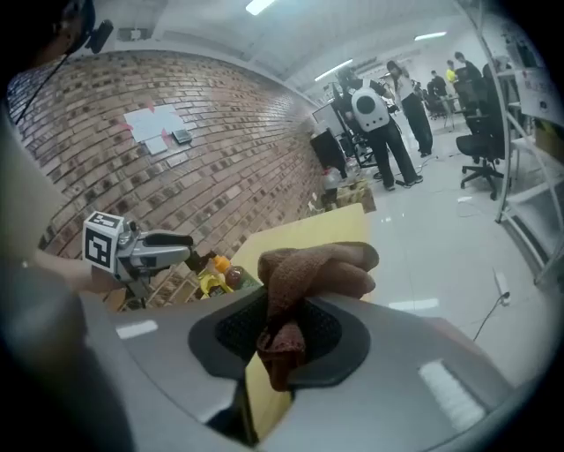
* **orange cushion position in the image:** Can't see any orange cushion.
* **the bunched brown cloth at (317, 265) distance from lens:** 3 inches.
